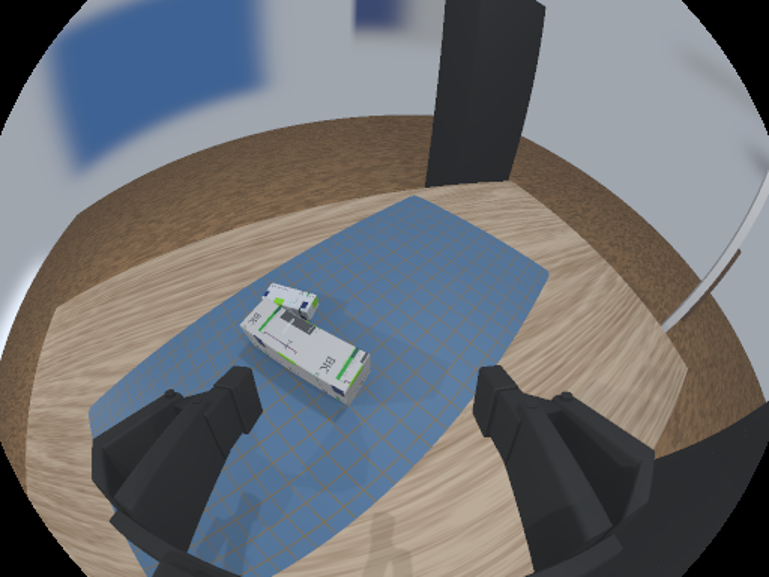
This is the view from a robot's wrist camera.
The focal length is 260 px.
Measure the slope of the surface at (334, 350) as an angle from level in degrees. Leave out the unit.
0
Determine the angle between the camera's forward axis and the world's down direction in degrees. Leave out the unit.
41
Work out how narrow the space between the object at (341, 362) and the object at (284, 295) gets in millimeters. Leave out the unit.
10
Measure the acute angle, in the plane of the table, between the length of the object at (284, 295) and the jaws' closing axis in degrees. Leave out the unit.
17
